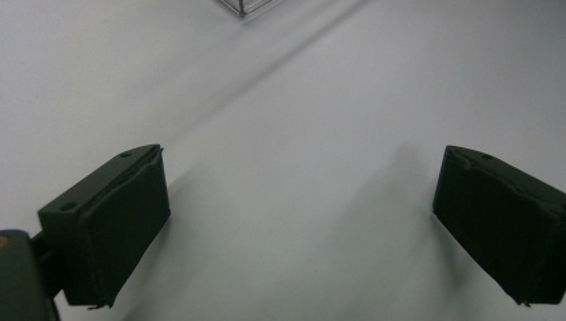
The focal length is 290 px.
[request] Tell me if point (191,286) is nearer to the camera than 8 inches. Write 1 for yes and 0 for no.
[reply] 1
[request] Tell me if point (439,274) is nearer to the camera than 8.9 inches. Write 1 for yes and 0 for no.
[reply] 1
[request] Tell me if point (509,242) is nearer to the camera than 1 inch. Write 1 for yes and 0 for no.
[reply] 0
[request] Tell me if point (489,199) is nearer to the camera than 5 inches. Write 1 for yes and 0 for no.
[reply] 1
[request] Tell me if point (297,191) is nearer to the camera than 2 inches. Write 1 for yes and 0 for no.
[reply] 0
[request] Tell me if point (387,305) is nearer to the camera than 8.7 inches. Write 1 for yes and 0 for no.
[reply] 1
